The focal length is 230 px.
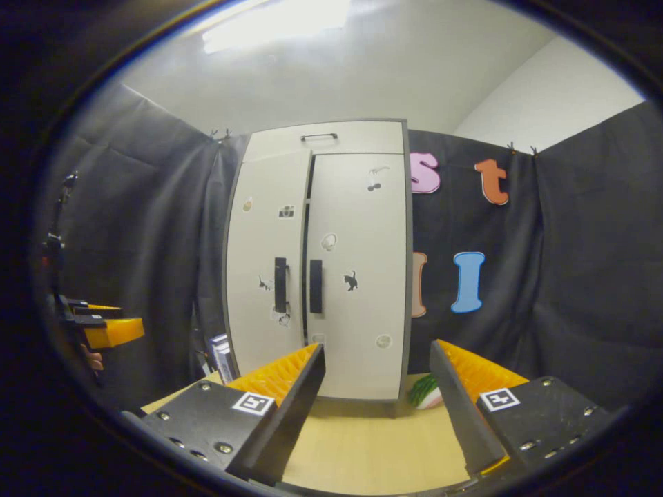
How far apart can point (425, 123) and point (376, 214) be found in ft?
7.589

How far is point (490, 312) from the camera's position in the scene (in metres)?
0.796

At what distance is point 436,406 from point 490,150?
1.403m

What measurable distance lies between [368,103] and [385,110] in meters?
0.217

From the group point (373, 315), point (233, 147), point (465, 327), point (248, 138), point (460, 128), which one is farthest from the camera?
point (460, 128)

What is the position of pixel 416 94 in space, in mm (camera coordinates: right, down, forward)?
(716, -1736, 1555)

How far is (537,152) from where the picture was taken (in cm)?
78.5

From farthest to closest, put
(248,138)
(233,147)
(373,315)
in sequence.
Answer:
(233,147) > (248,138) > (373,315)

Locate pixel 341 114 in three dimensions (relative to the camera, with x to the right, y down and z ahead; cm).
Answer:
(2.7, -164.3, 199.5)

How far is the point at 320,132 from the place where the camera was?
0.617 metres

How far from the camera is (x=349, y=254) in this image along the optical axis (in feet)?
1.786

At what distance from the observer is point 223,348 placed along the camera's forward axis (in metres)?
0.631

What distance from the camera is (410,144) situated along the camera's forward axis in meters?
0.925

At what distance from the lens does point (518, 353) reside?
2.438ft

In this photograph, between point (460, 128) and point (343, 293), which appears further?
point (460, 128)

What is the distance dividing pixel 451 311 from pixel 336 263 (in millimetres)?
647

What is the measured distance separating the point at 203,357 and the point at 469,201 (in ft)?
5.283

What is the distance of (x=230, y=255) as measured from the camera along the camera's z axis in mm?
612

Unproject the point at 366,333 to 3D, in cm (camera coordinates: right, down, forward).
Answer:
(8.1, 24.1, 51.3)

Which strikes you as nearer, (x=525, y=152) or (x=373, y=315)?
(x=373, y=315)

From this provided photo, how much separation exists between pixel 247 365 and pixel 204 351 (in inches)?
23.74

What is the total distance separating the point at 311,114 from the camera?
6.622 feet

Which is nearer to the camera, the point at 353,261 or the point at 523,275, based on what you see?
the point at 353,261
